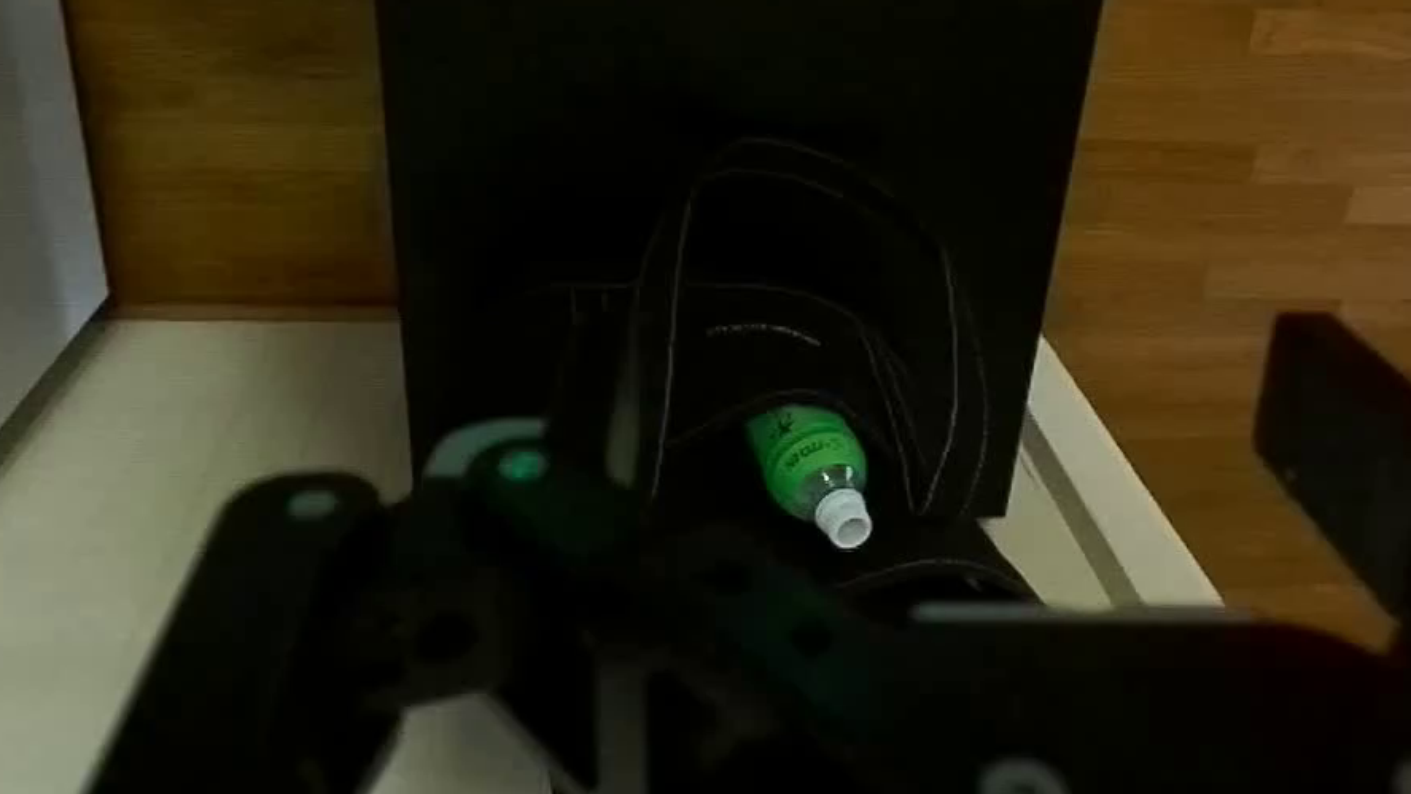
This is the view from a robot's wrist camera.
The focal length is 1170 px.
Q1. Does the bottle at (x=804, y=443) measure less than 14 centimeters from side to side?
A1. Yes.

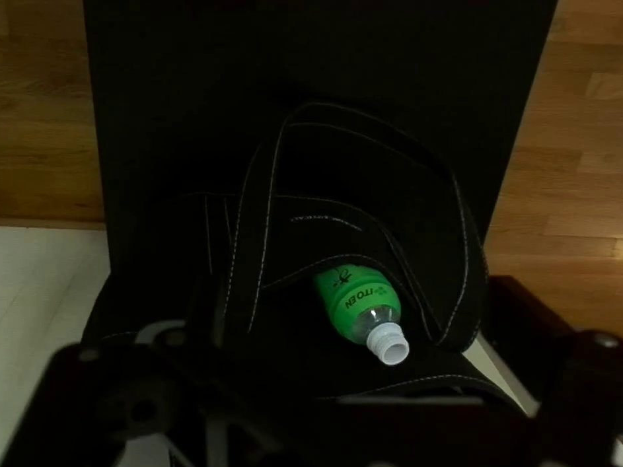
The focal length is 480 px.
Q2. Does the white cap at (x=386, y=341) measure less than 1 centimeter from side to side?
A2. No.

